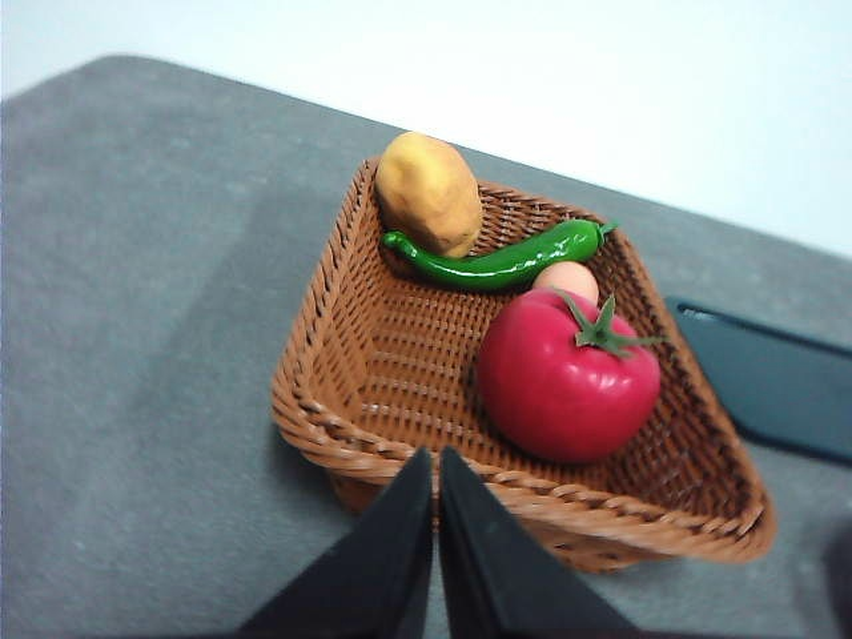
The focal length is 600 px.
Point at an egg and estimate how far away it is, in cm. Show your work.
Pixel: (569, 276)
Edge pixels: (542, 270), (598, 287)
Size in the image = √((598 − 542)² + (287 − 270)²) = 59 px
Real size ≈ 3.7 cm
Depth = focal length × real size / size in the image = 600 × 3.7 / 59 = 37.6 cm
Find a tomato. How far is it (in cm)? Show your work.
Pixel: (569, 402)
Edge pixels: (477, 362), (658, 392)
Size in the image = √((658 − 477)² + (392 − 362)²) = 183 px
Real size ≈ 8.3 cm
Depth = focal length × real size / size in the image = 600 × 8.3 / 183 = 27.2 cm
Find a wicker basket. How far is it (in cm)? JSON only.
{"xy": [374, 376], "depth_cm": 31.1}
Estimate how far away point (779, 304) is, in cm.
60.0
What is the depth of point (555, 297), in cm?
29.3
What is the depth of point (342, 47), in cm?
65.2
